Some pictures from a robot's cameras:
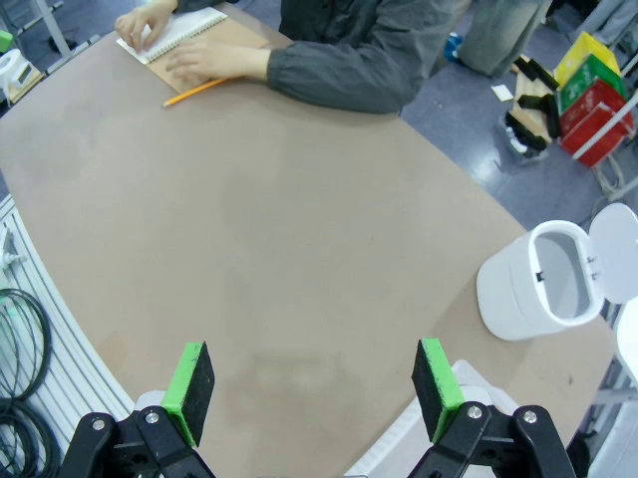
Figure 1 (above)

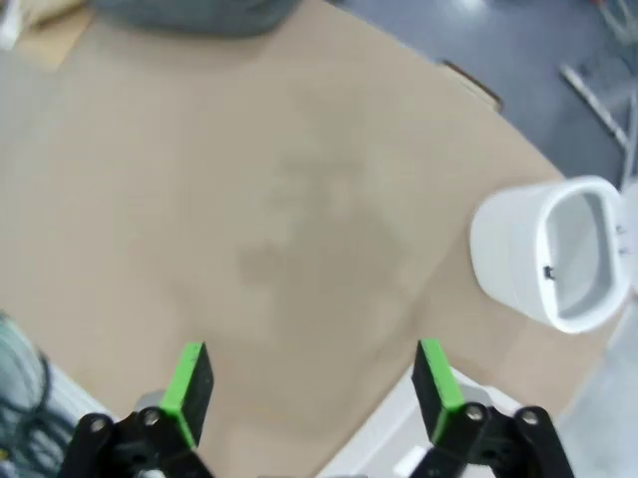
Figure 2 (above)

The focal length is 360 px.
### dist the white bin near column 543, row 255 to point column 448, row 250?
Approximately 13.4 cm

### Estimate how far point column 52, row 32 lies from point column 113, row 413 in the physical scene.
Approximately 54.0 cm

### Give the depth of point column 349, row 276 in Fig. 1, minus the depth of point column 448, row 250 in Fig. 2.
9.3 cm

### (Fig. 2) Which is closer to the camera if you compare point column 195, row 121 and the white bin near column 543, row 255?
The white bin near column 543, row 255

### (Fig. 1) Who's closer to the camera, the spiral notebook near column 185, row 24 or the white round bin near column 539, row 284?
The white round bin

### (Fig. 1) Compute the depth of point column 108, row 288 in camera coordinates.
Approximately 44.1 cm

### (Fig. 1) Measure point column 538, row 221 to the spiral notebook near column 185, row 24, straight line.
Approximately 170.9 cm

